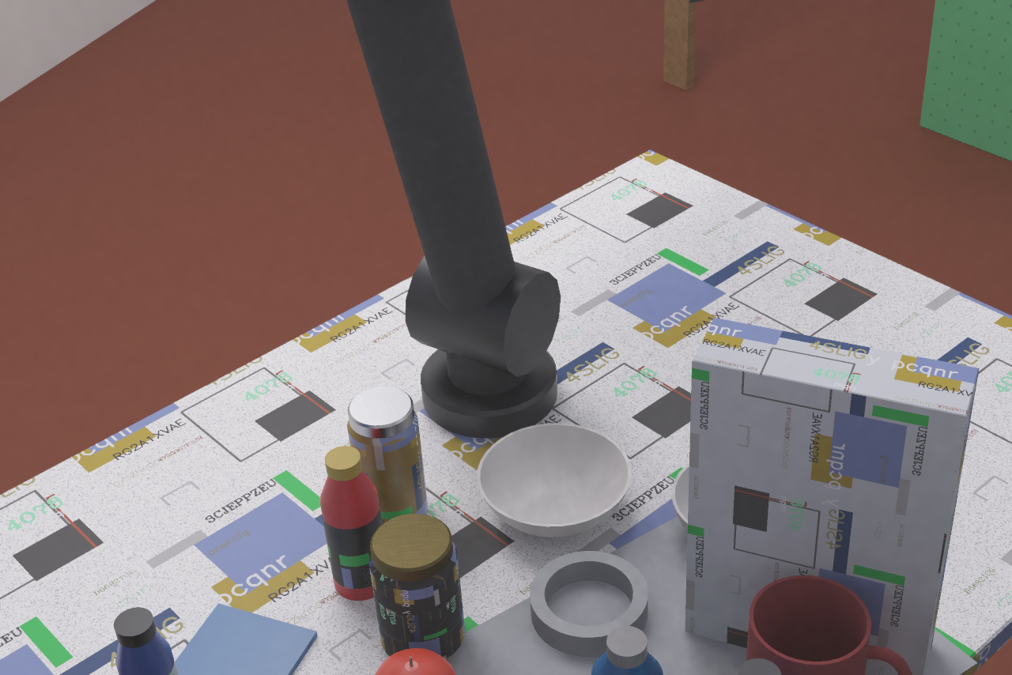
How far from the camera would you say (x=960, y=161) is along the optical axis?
145.94 inches

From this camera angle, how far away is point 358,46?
442.0 cm

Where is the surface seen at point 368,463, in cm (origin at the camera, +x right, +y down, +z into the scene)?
(-12.3, 11.3, 133.8)

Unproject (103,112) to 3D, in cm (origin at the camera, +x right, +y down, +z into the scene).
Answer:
(-111.8, -62.6, 416.5)

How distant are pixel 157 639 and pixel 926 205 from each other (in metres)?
2.767

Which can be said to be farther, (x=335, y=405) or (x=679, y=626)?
(x=335, y=405)

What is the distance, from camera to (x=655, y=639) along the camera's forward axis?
4.159 ft

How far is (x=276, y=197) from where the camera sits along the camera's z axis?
3.742 m

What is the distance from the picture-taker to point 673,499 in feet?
4.406

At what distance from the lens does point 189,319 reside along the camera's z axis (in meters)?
3.337

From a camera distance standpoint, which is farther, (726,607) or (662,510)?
(662,510)

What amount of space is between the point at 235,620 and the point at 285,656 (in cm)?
6.5

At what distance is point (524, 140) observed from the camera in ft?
12.832

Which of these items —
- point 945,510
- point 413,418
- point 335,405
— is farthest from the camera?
point 335,405

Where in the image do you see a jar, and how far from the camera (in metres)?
(389, 449), 1.325 metres

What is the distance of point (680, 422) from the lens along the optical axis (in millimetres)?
1496

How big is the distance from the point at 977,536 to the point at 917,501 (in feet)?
0.947

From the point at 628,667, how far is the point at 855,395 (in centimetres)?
25.9
